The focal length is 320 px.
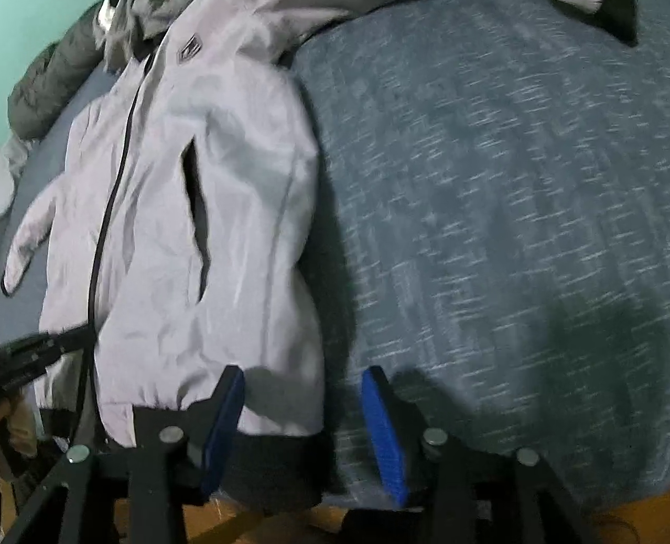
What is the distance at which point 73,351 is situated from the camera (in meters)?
0.236

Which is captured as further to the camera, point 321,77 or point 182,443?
point 321,77

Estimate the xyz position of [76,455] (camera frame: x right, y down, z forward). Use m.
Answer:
(-0.066, 0.047, 0.053)

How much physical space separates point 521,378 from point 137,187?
34.1 centimetres

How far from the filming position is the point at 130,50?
0.439m

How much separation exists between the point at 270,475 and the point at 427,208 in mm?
158

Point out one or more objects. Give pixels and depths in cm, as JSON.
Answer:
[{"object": "bed", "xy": [514, 185], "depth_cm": 14.5}]

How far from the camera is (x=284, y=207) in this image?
0.556 feet

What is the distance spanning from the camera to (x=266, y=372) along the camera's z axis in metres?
0.144

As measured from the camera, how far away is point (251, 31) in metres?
0.250

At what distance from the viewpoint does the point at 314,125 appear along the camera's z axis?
209mm

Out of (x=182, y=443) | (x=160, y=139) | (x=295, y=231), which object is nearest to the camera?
(x=182, y=443)

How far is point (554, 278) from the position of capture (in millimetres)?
128

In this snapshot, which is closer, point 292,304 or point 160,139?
point 292,304

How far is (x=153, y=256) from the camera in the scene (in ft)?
0.716

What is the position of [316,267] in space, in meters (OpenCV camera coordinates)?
(-0.010, -0.002, 0.182)

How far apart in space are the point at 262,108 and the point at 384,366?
0.616 ft

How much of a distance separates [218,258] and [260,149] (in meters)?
0.076
